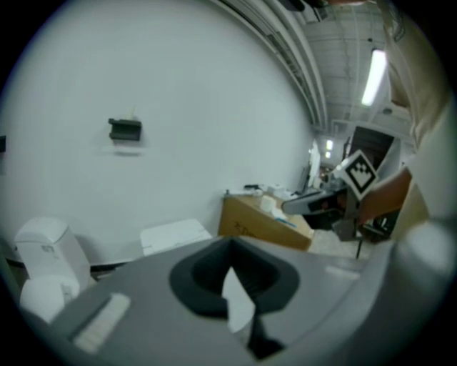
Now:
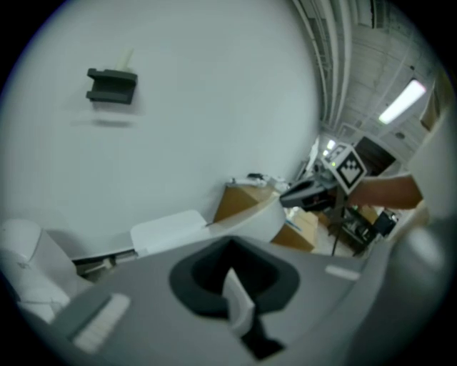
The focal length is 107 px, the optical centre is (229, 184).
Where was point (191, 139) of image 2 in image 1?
[186, 160]
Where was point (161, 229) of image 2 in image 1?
[165, 232]
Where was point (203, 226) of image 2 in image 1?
[202, 229]
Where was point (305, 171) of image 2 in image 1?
[309, 176]
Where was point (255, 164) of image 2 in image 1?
[251, 176]
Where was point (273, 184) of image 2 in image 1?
[272, 192]
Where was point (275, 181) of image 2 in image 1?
[273, 189]
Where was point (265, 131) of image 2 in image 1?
[251, 146]
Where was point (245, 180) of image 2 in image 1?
[241, 191]
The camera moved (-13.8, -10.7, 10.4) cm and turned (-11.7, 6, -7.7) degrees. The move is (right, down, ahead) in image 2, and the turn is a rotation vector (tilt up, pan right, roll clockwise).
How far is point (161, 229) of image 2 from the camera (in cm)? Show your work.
Same point in image 1: (165, 232)
Lens distortion: too large to triangulate
Depth by eye ≈ 45.6 cm
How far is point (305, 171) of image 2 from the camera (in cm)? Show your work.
Same point in image 1: (309, 176)
Lens distortion: too large to triangulate
Depth by eye ≈ 300.7 cm
